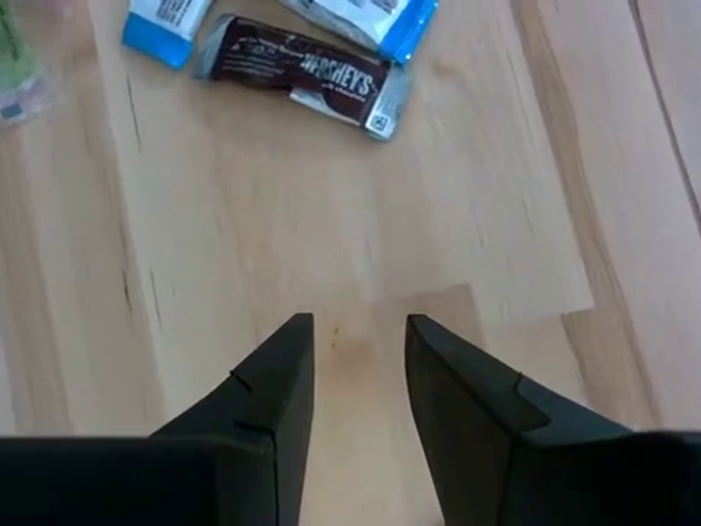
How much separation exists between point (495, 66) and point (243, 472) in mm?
194

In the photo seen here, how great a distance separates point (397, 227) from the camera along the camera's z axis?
0.634ft

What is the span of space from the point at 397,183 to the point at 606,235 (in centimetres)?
8.3

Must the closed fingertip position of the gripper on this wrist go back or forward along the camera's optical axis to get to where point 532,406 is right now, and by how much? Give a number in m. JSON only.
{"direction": "back", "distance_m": 0.042}

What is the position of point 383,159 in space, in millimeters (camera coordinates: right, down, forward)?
(13, -42, 195)

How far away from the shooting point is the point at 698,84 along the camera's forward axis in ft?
0.617

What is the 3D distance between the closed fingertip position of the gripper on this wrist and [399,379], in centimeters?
8.6

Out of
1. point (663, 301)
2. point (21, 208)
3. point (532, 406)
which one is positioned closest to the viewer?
point (532, 406)

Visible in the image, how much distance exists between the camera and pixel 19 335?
0.201 metres

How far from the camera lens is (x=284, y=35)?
19.1 centimetres

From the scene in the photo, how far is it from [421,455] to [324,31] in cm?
17.5

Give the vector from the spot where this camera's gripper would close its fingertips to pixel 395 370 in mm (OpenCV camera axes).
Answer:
(13, 25, 81)

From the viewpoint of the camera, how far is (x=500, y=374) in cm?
7.8

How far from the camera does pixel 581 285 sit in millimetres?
187

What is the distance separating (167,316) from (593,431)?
173 millimetres

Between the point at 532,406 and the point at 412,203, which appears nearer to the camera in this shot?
the point at 532,406

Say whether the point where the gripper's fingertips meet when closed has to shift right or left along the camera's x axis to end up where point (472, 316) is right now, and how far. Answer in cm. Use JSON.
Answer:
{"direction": "right", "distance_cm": 4.3}

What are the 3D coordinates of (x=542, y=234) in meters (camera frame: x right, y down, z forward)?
(0.074, -0.011, 0.189)

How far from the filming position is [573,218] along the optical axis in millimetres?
189

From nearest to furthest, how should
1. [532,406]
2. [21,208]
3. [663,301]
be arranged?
1. [532,406]
2. [663,301]
3. [21,208]

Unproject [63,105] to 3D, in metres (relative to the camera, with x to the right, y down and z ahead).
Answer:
(-0.129, -0.071, 0.206)

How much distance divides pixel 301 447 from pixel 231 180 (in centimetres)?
14.1

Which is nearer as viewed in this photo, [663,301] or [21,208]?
[663,301]

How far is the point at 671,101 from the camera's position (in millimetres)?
188

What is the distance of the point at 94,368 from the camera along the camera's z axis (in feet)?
0.651

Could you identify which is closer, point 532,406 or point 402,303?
point 532,406

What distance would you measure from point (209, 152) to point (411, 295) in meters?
0.104
